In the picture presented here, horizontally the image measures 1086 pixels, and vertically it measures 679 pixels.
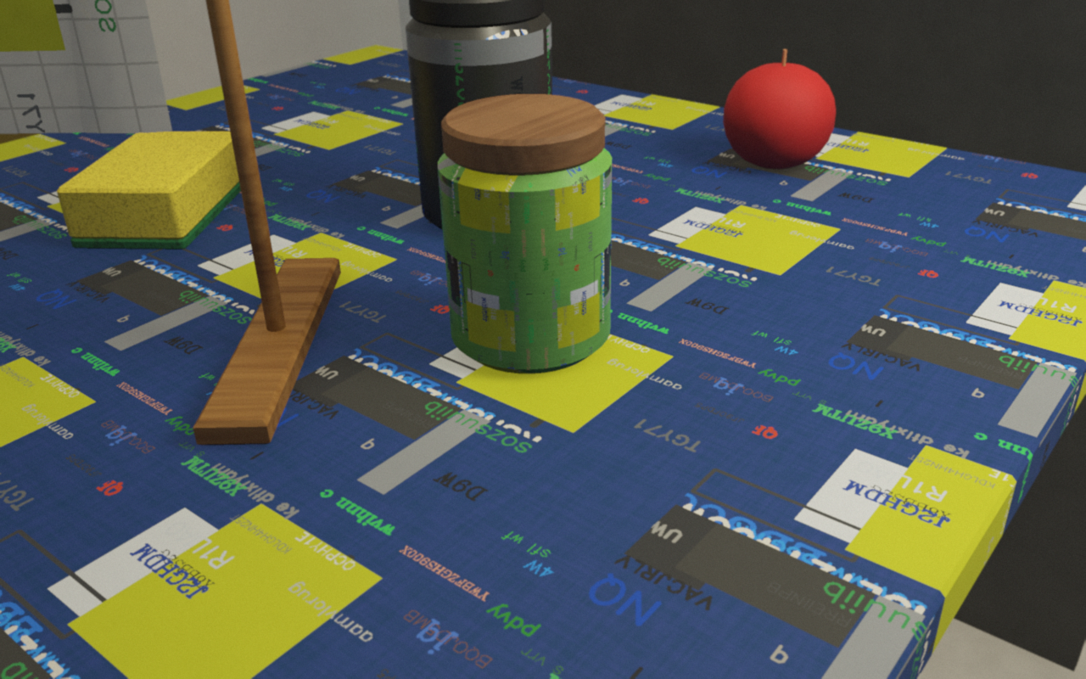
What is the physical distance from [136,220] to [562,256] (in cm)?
29.0

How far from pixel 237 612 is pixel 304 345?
162mm

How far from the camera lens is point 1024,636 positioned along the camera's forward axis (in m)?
1.158

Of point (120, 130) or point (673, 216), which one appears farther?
point (673, 216)

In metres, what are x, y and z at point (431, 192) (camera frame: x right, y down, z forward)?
(-0.065, -0.086, 0.576)

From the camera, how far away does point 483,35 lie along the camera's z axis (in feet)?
1.706

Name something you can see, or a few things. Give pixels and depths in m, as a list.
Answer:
- jar (527, 230): 0.404 m

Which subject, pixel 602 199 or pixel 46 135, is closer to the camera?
pixel 602 199

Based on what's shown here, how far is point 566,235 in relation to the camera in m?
0.410

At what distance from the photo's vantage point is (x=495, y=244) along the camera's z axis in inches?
16.13

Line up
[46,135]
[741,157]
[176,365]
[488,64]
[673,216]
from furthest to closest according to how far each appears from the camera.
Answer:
[46,135], [741,157], [673,216], [488,64], [176,365]

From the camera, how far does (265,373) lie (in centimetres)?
42.9

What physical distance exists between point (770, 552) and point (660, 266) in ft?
0.763

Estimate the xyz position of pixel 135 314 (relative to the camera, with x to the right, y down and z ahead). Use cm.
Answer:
(-21.0, -1.3, 50.6)

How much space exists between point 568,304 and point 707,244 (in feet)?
0.543

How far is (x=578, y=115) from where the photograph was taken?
1.370 feet

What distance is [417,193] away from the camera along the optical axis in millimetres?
648

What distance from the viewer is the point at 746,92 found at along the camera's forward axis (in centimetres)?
63.9
